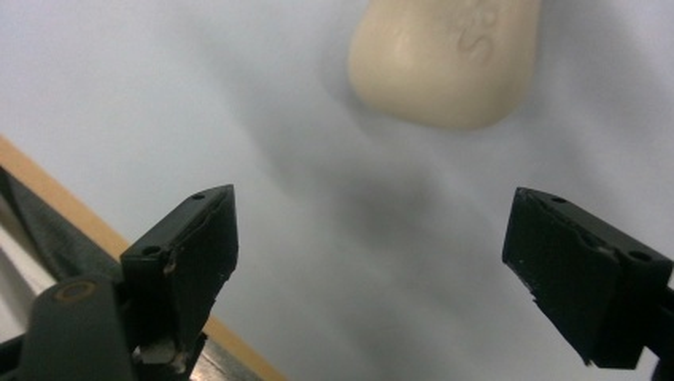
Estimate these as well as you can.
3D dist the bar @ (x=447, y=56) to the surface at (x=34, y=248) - 235 mm
